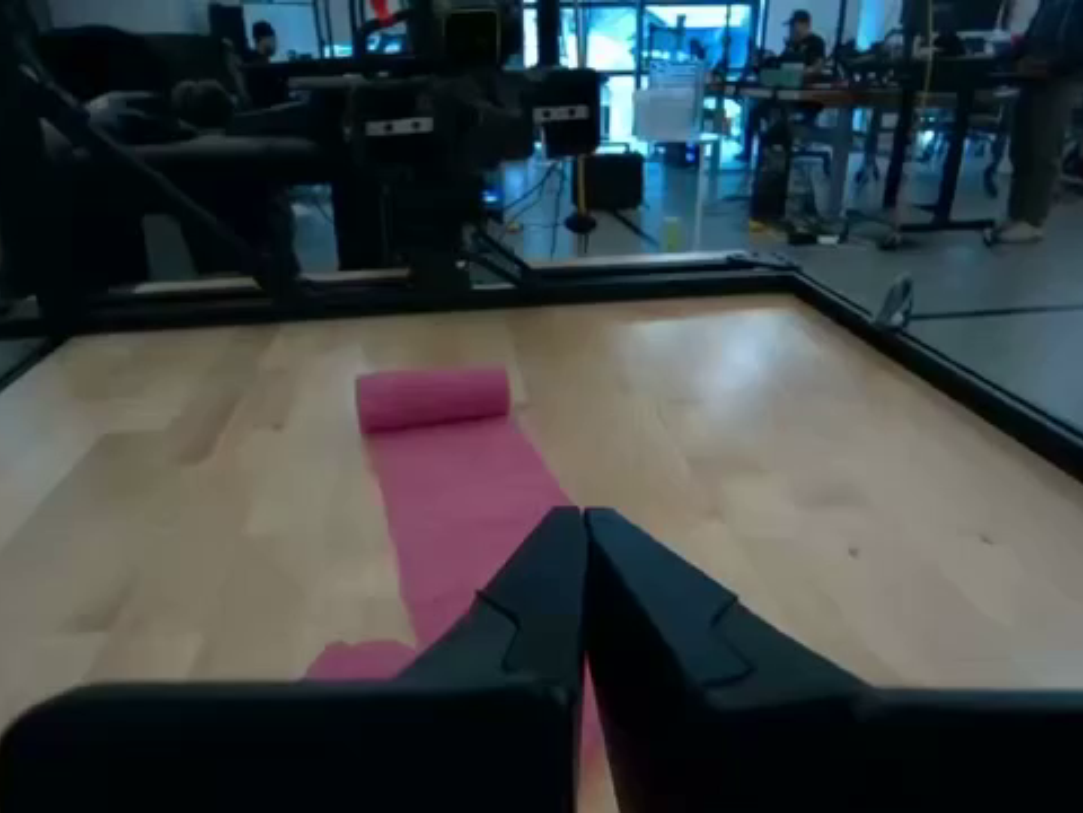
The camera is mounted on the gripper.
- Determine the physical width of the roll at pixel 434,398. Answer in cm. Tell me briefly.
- The real width of the roll at pixel 434,398 is roughly 3.8 centimeters.
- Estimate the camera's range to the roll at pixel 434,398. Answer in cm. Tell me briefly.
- The camera is separated from the roll at pixel 434,398 by 48.8 centimeters.
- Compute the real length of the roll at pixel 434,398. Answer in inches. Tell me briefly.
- Judging from the image, the roll at pixel 434,398 is about 4.0 inches long.
